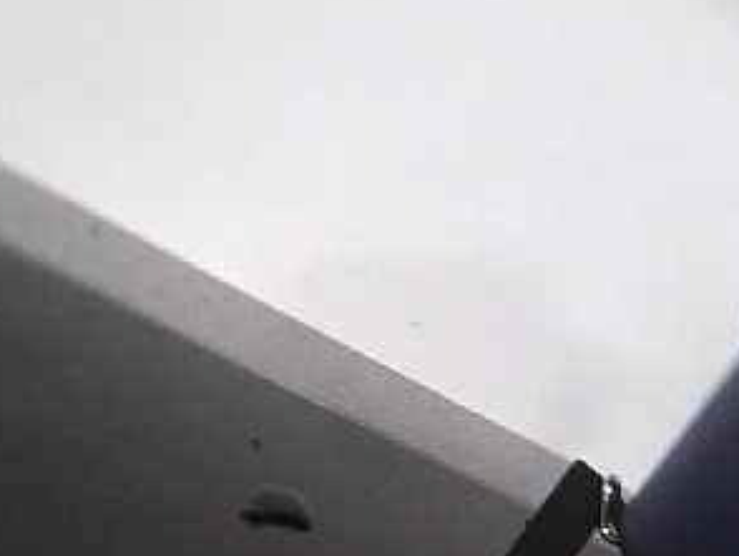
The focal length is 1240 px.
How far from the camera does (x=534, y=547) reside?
434 millimetres

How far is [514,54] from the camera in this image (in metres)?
0.561

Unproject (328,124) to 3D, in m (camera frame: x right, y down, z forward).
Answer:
(-0.019, -0.069, 0.567)

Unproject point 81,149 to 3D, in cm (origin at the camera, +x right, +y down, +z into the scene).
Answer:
(-12.9, -5.7, 56.3)

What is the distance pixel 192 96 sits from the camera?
0.558m

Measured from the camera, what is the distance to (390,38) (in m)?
0.555

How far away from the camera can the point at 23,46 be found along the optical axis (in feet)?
1.791

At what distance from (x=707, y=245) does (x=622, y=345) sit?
0.065 metres

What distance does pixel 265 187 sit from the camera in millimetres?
575

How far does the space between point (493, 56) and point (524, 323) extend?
0.132 meters

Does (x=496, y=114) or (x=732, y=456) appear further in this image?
(x=496, y=114)

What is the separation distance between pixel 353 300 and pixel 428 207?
59 millimetres

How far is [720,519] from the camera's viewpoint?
32.6 centimetres

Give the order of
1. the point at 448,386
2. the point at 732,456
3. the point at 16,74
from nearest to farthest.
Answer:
the point at 732,456, the point at 16,74, the point at 448,386

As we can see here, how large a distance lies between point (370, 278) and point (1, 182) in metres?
0.172

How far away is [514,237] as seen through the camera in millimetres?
593

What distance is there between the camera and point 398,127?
22.42 inches

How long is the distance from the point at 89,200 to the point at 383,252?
137 millimetres

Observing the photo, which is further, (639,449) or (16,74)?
(639,449)

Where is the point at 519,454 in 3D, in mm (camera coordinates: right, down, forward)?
(73, 86, 602)

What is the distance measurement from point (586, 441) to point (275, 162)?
0.713 feet

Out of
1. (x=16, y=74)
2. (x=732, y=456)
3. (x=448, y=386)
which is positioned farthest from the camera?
(x=448, y=386)
